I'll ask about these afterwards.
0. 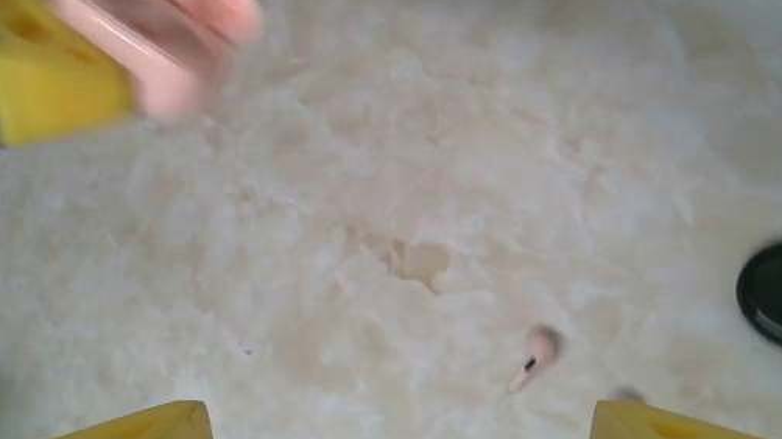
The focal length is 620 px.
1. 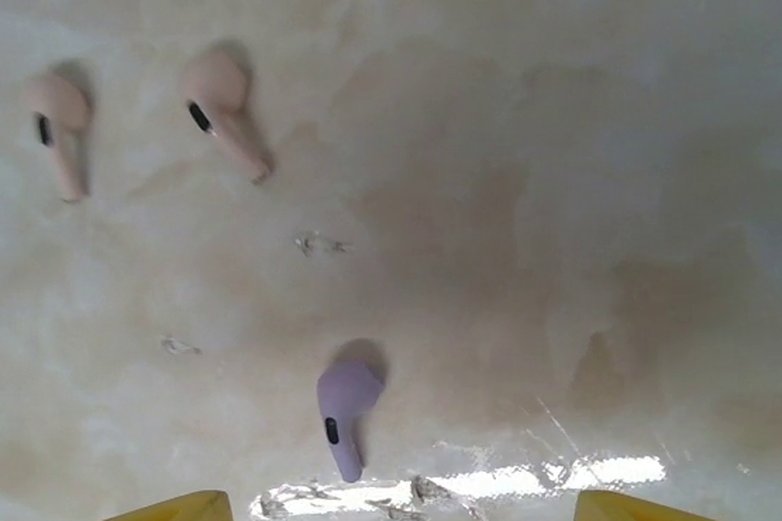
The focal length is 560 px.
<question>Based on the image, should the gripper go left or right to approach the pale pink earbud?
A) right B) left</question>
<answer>B) left</answer>
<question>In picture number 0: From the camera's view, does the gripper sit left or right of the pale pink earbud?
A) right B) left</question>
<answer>B) left</answer>
